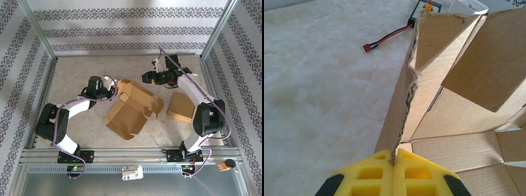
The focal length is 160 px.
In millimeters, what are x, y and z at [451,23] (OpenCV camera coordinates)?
(33, -42, 88)

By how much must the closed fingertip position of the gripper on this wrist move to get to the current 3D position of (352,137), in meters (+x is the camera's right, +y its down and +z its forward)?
(-0.054, 0.016, 0.121)

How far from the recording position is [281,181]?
0.17 meters

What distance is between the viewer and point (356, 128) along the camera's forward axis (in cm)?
22.3

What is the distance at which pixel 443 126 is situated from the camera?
0.20m

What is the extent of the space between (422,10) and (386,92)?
28.2 cm

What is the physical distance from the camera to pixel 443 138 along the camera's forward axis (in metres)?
0.22

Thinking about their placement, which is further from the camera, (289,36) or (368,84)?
(289,36)

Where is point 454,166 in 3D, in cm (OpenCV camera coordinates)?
(8.1, 8.7, 20.8)

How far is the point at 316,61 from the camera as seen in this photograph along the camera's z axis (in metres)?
0.28

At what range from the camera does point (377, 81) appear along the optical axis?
0.911 feet

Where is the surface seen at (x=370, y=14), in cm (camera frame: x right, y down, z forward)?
(-5.4, -21.0, 39.3)

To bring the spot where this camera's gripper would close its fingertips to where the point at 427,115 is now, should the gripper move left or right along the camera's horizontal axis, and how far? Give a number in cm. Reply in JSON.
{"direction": "right", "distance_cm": 3.6}

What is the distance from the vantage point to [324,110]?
22.8 centimetres

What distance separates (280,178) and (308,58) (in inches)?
7.48

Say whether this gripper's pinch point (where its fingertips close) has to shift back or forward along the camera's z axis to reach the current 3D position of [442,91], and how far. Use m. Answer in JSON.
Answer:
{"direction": "forward", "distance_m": 0.054}

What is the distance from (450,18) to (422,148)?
6.22 inches

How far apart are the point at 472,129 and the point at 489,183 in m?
0.07

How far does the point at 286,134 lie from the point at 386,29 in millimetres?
293

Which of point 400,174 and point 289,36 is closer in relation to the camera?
point 400,174

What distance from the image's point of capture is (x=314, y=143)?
201 millimetres

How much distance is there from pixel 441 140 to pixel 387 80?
0.439 ft

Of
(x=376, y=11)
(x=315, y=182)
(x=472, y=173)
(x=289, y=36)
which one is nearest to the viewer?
(x=315, y=182)

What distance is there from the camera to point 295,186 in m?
0.17

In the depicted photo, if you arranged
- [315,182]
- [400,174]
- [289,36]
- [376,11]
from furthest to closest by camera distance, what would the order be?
[376,11], [289,36], [315,182], [400,174]

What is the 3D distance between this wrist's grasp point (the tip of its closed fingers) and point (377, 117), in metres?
0.15

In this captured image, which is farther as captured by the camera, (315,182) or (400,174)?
(315,182)
